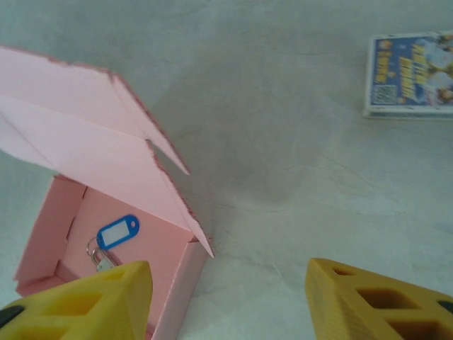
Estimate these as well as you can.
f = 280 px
If the arm reached for the image centre instead of the padlock, which way would it be off from the padlock, left or right? Answer in JSON.

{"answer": "right"}

If the gripper needs to reach the blue plastic key tag at 123,229, does it go left or right from the camera's viewpoint? Answer in JSON.

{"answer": "left"}

If you stood where the camera is, facing the same way, which way, left or right, would you turn your head to look straight at the paper box at 73,120? Answer in JSON.

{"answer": "left"}

